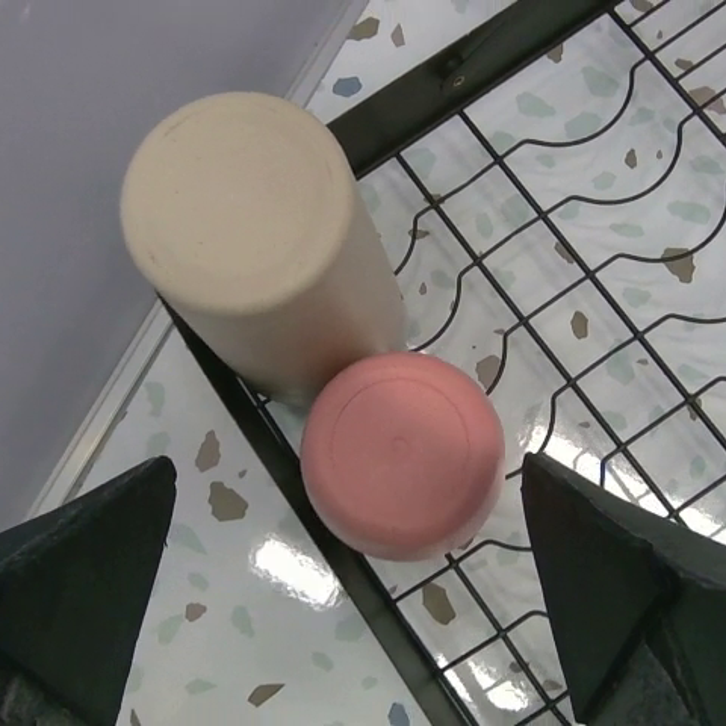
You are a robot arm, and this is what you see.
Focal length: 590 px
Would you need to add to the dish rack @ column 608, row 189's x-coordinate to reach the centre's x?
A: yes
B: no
B: no
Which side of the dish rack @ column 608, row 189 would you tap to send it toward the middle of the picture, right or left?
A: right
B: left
A: right
